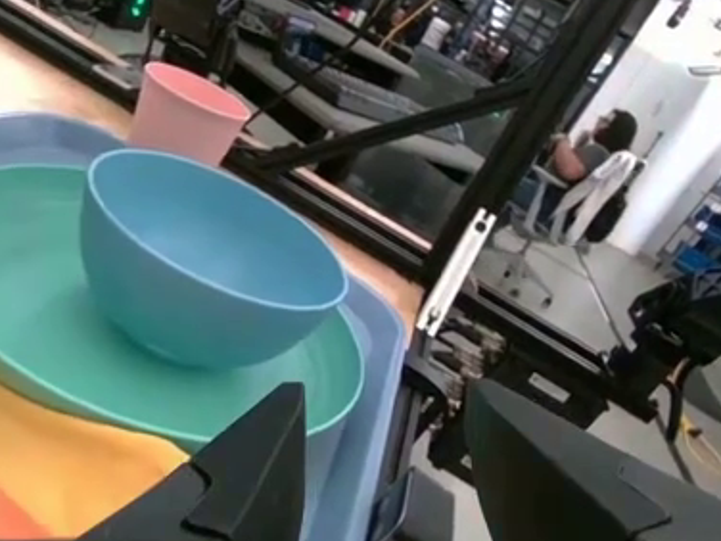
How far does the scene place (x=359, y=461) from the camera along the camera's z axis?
327 mm

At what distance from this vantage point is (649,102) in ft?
17.208

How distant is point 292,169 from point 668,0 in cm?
538.9

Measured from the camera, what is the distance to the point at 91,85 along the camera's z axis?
0.686 m

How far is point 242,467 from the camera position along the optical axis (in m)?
0.072

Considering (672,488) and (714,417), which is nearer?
(672,488)

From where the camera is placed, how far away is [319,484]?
1.053 feet

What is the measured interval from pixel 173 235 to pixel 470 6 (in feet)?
12.984

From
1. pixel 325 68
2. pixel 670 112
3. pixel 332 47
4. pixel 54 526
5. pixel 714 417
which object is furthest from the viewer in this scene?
pixel 670 112

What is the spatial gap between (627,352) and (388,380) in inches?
15.41

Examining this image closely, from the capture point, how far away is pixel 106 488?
22.4 cm

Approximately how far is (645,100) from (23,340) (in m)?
5.728

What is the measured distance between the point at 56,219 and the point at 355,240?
35.8cm

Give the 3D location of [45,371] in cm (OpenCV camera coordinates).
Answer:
(-14.7, 4.7, 27.9)

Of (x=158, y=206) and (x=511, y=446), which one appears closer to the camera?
(x=511, y=446)

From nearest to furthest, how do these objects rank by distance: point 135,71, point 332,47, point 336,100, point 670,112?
point 135,71 → point 336,100 → point 332,47 → point 670,112

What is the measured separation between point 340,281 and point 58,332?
0.153 m

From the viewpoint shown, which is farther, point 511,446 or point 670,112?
point 670,112

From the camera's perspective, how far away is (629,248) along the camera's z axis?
550.6cm

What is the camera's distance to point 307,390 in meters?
0.372

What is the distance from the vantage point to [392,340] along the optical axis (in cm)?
47.7

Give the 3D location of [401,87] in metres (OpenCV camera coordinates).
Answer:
(0.092, -0.421, 1.453)

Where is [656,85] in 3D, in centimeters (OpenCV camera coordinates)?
(239.3, -149.7, 521.5)
